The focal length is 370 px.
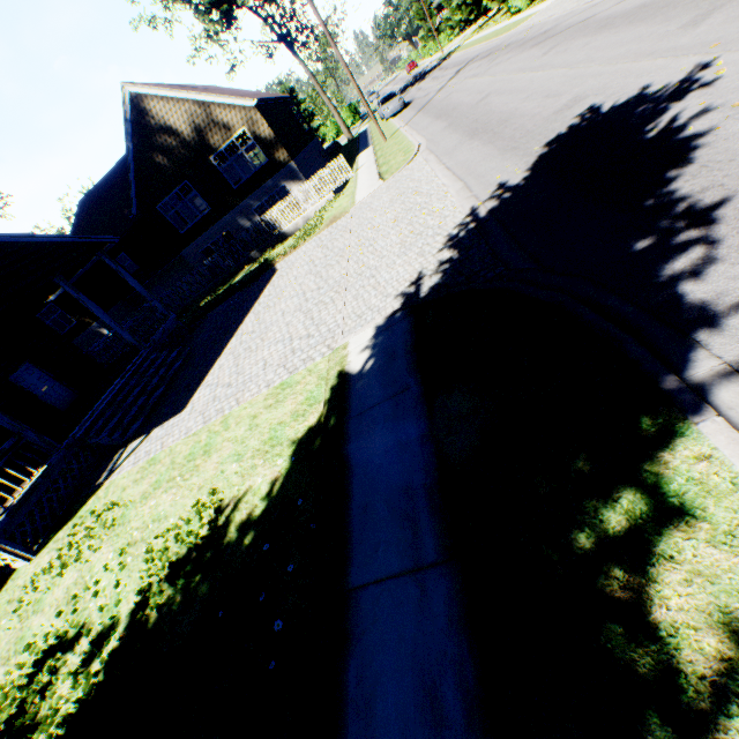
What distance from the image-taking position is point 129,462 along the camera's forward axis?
9.36 m

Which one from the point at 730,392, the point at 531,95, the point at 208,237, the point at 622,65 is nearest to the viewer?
the point at 730,392

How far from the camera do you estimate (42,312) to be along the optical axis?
93.1 feet

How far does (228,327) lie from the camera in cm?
1335

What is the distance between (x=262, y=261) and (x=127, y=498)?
13998 millimetres

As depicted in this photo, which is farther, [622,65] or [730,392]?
[622,65]

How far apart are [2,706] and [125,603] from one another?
2.29 metres

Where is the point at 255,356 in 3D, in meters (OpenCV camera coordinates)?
(-2.90, -0.34, 9.43)

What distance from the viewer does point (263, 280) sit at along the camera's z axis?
51.0ft

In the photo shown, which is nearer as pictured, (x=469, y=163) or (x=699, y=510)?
(x=699, y=510)

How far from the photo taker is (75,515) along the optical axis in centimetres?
902

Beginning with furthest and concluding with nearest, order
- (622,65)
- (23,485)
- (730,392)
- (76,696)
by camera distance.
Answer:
(23,485)
(622,65)
(76,696)
(730,392)

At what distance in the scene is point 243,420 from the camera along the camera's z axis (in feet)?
23.8

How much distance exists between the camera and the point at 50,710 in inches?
183

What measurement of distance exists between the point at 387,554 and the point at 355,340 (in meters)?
4.00

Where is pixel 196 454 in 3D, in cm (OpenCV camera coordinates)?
(-347, 171, 743)

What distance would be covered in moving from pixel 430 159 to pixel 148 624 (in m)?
14.4

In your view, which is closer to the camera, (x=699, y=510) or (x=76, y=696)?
(x=699, y=510)

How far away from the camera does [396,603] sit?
9.78 ft

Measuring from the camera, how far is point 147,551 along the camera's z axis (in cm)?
586

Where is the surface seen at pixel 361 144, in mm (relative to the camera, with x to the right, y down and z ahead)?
(-605, -18111, 29797)

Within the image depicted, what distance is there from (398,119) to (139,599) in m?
32.4

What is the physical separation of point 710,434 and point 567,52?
51.1 ft
